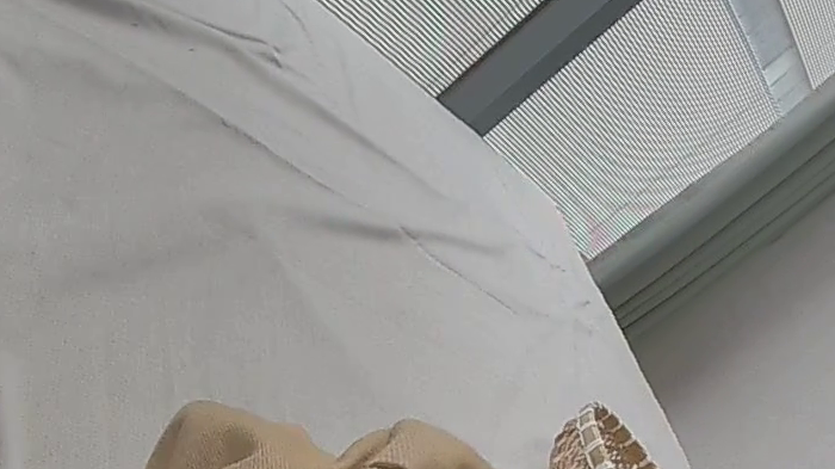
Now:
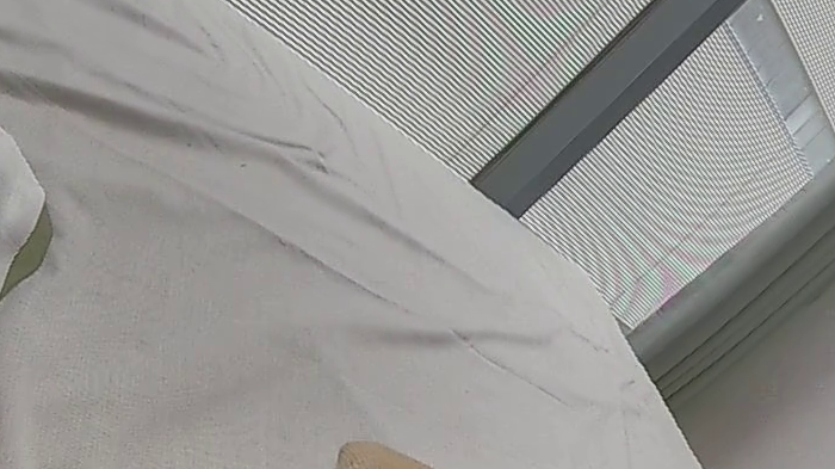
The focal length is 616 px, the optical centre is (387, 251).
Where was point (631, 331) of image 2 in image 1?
[589, 258]
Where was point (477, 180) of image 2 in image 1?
[441, 97]
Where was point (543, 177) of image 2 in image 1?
[506, 98]
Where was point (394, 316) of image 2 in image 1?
[339, 208]
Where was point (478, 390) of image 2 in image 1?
[423, 288]
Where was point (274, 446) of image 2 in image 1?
[201, 315]
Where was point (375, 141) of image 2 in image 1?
[336, 46]
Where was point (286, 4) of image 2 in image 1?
out of view
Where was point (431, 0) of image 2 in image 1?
out of view
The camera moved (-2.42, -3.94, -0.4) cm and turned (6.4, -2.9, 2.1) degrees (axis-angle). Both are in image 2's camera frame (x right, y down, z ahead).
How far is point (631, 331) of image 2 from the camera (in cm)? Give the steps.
Same point in image 1: (589, 258)
Lens distortion: too large to triangulate
Depth by eye ≈ 184.0 cm
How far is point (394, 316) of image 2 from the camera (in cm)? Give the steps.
Same point in image 1: (339, 208)
Lens distortion: small
Corrected for the turn = (339, 208) rotated by (-6.4, 2.9, -2.1) degrees = (370, 278)
Parallax in y = 278 - 316 = -38 px
Pixels from centre = 278 - 251 = 27 px
Depth = (focal length × move down - pixels from centre × move ahead) / parallax = (616 × (-3.94) - 27 × (-0.4)) / (-38) = (-2427.04 - (-10.8)) / (-38) = -2416.24 / (-38) = 63.6 cm
